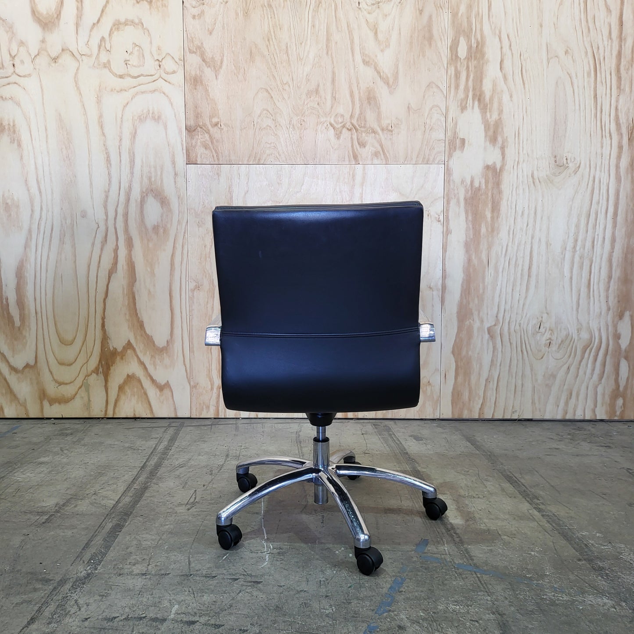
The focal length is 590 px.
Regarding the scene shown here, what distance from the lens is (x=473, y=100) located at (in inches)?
106

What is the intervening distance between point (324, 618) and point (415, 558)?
0.36m

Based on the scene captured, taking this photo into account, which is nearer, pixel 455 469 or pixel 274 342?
pixel 274 342

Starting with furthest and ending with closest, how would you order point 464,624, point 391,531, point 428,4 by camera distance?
point 428,4, point 391,531, point 464,624

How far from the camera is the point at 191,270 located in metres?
2.79

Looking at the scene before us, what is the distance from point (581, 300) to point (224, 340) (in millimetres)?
1942

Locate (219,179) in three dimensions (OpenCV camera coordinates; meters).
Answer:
(-0.45, -0.63, 2.73)

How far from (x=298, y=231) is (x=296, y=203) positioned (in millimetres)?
1375

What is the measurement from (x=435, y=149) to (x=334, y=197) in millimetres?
507

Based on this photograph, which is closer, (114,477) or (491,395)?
(114,477)

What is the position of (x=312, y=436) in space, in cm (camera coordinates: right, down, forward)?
(-2, 53, 262)

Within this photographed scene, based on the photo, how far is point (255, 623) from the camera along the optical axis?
1.32 meters

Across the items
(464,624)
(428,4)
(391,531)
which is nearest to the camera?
(464,624)

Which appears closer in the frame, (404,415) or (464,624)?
(464,624)

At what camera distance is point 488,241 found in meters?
2.76

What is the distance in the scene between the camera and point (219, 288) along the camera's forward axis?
1.50m

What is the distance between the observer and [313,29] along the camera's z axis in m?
2.64

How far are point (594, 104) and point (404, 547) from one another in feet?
7.08

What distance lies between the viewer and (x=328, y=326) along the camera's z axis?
1.50 m

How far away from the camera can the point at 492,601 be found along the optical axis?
1395mm

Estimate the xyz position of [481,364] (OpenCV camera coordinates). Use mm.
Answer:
(785, 229, 2830)

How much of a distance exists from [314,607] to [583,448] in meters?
1.58

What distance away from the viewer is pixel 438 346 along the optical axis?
2.82 metres
